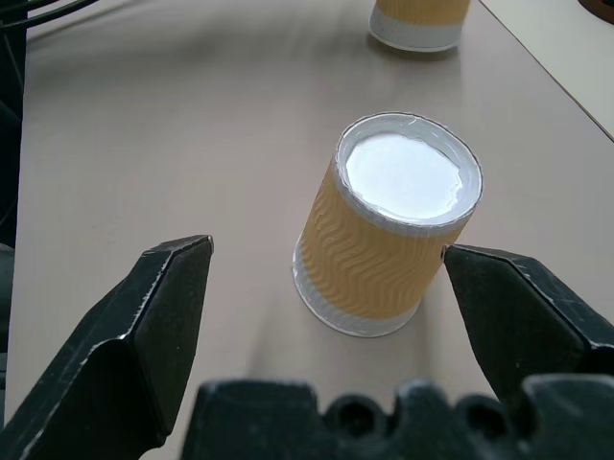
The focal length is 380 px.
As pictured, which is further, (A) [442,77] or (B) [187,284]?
(A) [442,77]

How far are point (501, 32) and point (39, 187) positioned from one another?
39.5 cm

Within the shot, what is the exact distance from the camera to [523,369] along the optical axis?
0.230 feet

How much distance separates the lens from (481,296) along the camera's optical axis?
8.5 cm

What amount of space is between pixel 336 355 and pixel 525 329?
0.114m

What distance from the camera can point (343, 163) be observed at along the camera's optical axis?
0.135m

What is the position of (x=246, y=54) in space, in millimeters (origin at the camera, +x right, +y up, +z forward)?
(-42, 132, 281)

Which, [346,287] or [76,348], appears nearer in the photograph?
[76,348]

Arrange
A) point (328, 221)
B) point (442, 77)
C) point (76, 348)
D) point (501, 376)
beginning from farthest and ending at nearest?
point (442, 77) > point (328, 221) > point (501, 376) > point (76, 348)

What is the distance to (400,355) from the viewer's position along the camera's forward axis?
0.578ft

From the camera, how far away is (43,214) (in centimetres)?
19.1

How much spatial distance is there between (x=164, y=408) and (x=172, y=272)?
0.078 ft

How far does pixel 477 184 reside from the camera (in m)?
0.136

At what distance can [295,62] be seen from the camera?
282 mm

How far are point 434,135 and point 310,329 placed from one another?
0.329 ft

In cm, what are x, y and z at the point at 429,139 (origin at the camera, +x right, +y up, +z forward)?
(5.0, 3.5, 14.8)

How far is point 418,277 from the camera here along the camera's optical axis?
0.488 feet

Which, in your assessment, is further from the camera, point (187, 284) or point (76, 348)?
point (187, 284)

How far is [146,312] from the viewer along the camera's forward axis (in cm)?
6.1

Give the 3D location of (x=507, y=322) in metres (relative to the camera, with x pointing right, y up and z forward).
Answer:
(0.041, -0.018, 0.074)

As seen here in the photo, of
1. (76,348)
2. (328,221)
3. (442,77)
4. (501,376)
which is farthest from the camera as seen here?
(442,77)

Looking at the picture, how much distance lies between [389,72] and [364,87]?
0.033 meters
